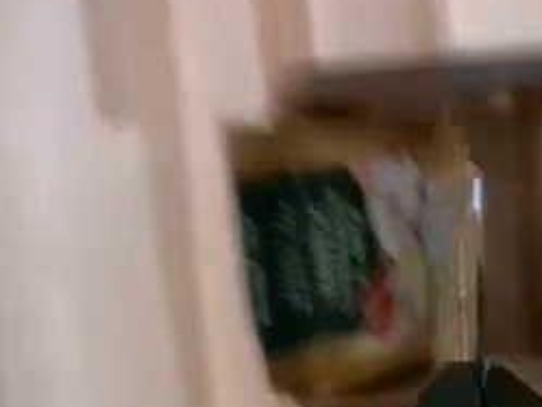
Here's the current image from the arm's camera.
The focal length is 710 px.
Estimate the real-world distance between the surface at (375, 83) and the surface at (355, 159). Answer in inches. The actual distance between the surface at (375, 83) and the surface at (355, 159) is close to 1.4 in.
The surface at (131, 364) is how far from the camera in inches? The camera sees the surface at (131, 364) at a depth of 9.4 in.
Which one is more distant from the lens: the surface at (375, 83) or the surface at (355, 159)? Given the surface at (375, 83) and the surface at (355, 159), the farther one from the lens is the surface at (375, 83).
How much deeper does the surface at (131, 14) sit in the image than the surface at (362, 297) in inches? The difference in camera distance, the surface at (131, 14) minus the surface at (362, 297), is 2.8 in.
